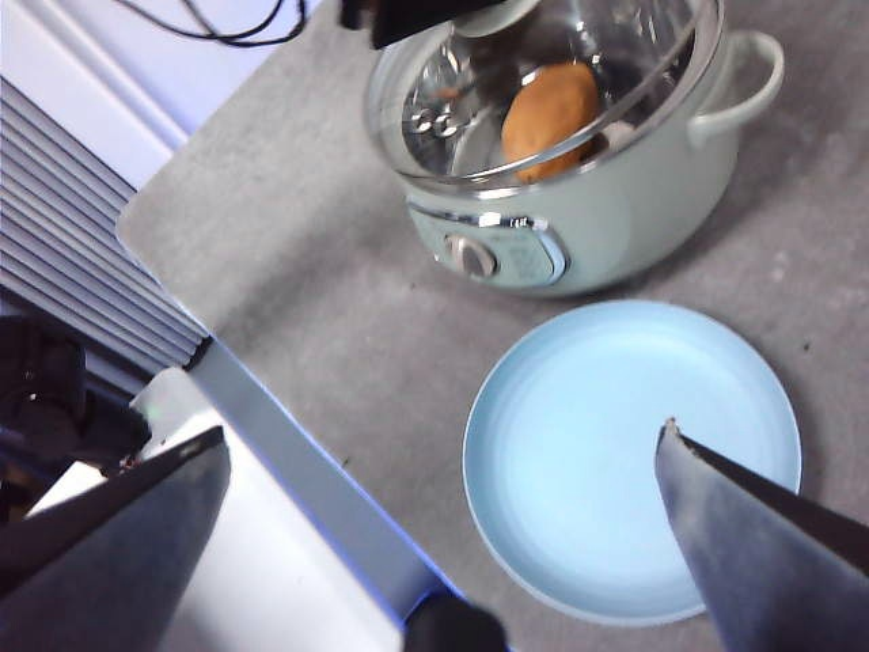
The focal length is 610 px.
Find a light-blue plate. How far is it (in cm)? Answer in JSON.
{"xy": [568, 413], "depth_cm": 42.0}
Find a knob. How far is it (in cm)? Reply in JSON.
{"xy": [475, 261], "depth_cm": 41.8}
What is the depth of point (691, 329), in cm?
40.0
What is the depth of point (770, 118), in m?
0.475
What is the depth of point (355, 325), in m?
0.549
